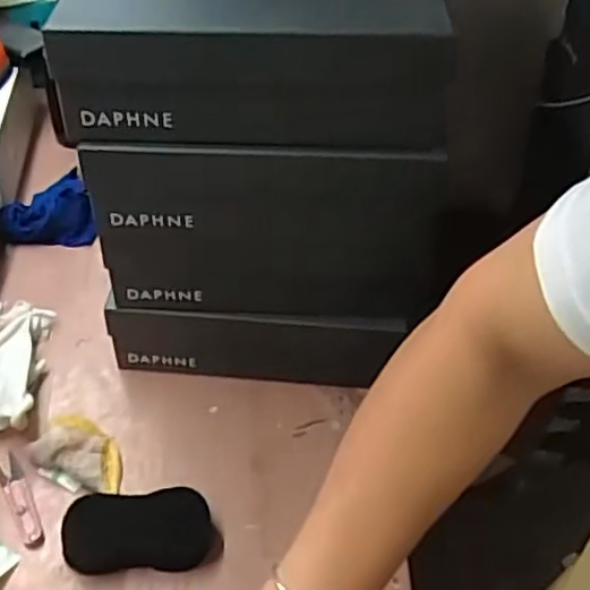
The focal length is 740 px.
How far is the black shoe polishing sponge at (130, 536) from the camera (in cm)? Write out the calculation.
Edge pixels: (60, 540), (216, 526)
Actual span ≈ 13.9 cm
Span in the image = √((216 − 60)² + (540 − 526)²) = 157 px
Depth = focal length × actual span / span in the image = 740 × 13.9 / 157 = 65.5 cm
